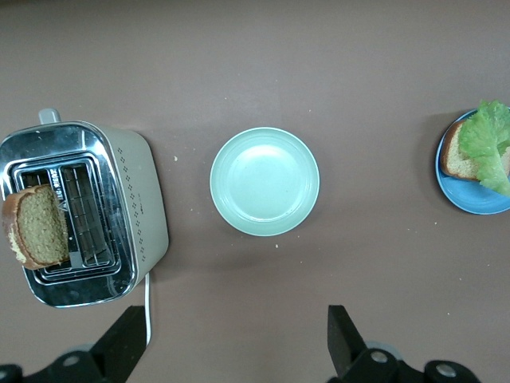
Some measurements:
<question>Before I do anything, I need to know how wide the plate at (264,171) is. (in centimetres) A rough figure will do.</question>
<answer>20cm</answer>
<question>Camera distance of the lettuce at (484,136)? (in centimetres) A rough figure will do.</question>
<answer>52cm</answer>
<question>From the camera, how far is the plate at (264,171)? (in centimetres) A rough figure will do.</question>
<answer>58cm</answer>
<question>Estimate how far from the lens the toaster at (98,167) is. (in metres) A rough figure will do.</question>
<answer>0.40m</answer>
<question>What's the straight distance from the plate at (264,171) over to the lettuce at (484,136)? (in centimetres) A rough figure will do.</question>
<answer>38cm</answer>
